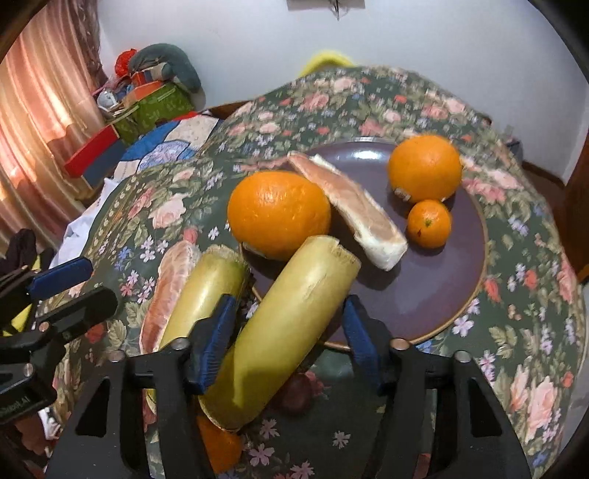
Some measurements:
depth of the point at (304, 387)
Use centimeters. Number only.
10.7
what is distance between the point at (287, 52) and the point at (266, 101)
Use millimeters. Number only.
892
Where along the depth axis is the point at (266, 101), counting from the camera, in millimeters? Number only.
476
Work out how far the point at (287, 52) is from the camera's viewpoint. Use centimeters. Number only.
96.1
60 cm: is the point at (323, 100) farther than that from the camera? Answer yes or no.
No.
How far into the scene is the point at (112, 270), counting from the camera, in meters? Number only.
0.175
